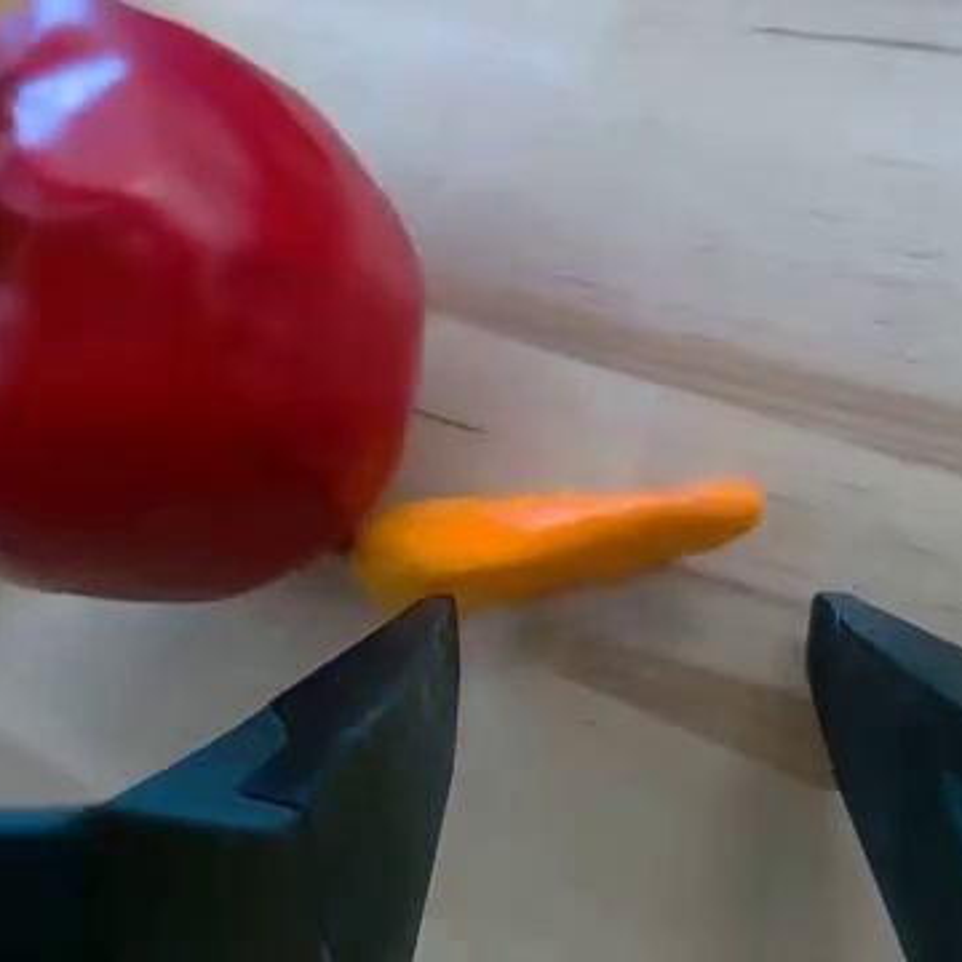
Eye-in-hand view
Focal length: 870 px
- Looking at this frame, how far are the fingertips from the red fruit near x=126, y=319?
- Distance from the claw tips to the red fruit near x=126, y=319 is estimated at 6.8cm.
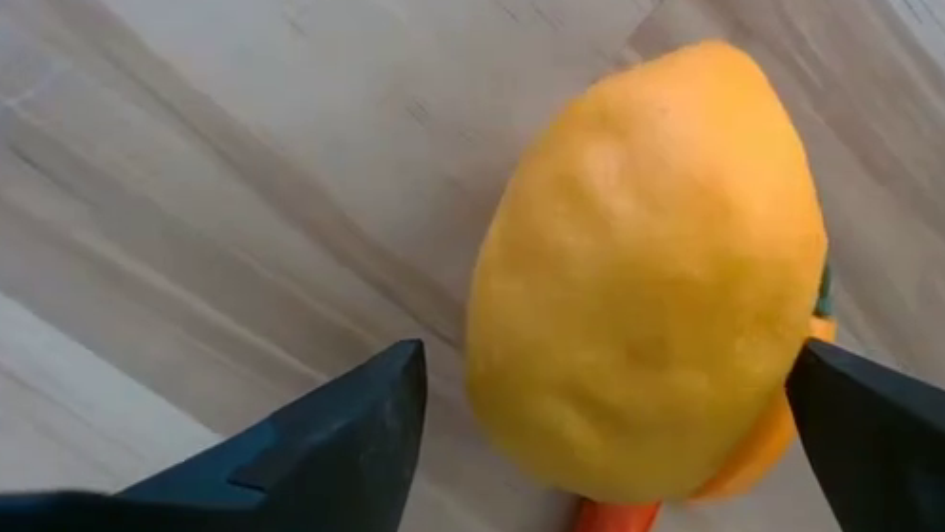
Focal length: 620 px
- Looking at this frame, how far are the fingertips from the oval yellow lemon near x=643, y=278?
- Distance from the claw tips to the oval yellow lemon near x=643, y=278 is estimated at 2.9cm.
